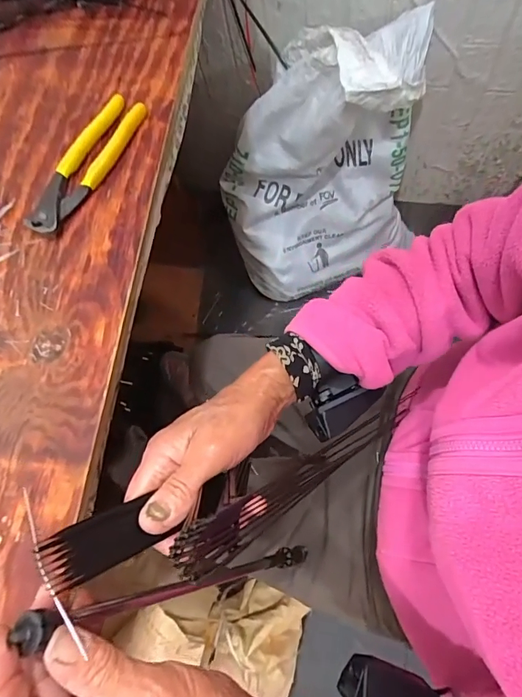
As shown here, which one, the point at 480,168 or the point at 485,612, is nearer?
the point at 485,612

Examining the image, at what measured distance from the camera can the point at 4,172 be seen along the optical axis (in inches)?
18.10

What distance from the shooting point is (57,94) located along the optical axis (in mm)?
494

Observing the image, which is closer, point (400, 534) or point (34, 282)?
point (400, 534)

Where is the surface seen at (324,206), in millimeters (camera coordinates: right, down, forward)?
(166, -345, 1005)

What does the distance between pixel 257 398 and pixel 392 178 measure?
0.868m

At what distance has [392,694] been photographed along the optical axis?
10.30 inches

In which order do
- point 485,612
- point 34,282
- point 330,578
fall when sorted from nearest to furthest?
point 485,612 → point 34,282 → point 330,578

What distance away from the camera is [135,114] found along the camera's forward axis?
44.8 centimetres

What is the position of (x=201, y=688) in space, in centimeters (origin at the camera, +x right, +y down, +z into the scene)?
(-2.9, 18.2, 23.0)

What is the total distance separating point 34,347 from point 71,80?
1.007 ft

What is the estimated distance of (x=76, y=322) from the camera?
399 millimetres

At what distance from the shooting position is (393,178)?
97.4 centimetres

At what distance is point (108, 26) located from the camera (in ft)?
1.704

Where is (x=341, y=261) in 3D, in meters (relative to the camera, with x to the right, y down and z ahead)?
(0.230, -0.233, 1.104)

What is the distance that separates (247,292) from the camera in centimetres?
122.9

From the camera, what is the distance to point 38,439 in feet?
1.212

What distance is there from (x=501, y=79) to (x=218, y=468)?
106.5cm

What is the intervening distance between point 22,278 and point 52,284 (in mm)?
30

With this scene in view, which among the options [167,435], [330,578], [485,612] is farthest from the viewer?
[330,578]

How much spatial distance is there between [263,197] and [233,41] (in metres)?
0.336

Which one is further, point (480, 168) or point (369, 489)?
point (480, 168)

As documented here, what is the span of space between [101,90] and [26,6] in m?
0.144
